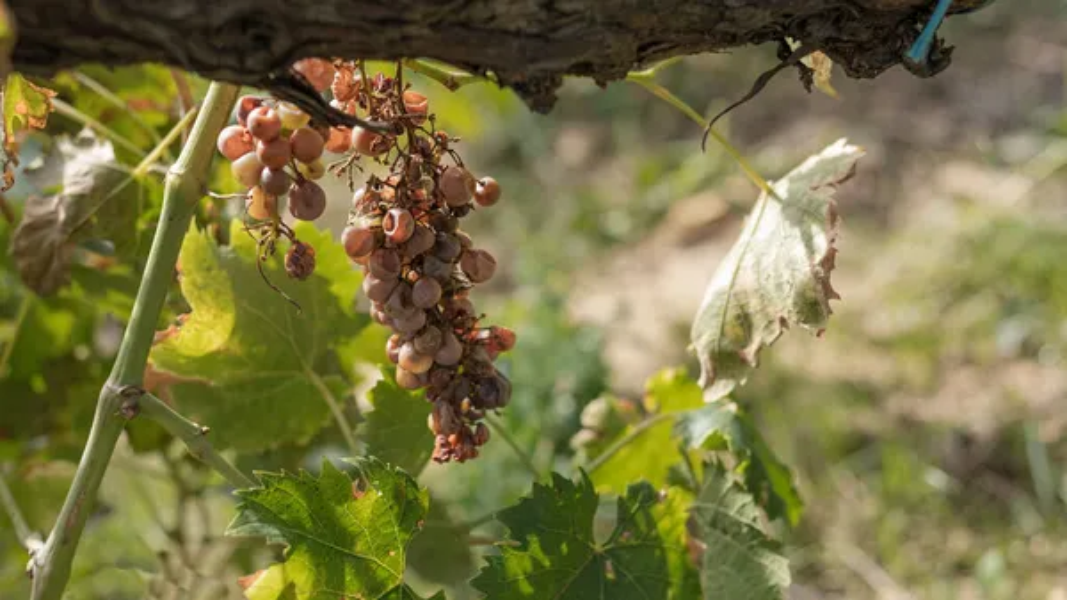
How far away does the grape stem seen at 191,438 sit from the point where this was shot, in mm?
570 mm
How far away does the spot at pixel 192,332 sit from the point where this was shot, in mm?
648 mm
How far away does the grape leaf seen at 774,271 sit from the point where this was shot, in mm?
621 mm
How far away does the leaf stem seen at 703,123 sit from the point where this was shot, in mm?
619 mm
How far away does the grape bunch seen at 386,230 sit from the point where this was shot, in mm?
545 mm
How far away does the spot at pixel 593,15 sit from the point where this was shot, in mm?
497 mm
